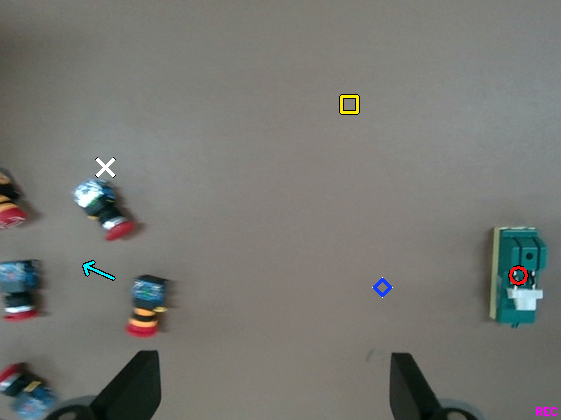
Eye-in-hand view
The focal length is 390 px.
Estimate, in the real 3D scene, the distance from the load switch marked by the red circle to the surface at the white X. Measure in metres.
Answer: 0.541 m
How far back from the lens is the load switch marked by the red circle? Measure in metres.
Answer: 0.461 m
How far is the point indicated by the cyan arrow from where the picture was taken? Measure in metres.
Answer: 0.536 m
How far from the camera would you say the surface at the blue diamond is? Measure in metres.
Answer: 0.509 m
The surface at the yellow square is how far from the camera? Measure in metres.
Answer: 0.497 m
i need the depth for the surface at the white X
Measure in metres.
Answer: 0.525 m
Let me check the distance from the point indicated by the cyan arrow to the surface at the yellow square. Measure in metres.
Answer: 0.410 m
